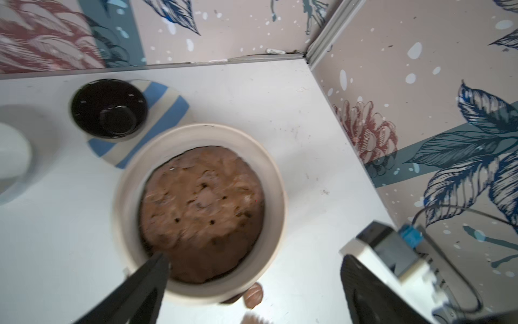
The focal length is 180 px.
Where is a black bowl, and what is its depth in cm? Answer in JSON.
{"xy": [108, 107], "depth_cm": 34.4}
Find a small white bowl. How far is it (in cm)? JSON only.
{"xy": [186, 137], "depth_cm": 25.9}
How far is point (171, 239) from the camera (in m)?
0.243
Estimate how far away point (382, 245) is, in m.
0.141
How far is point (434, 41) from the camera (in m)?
0.430
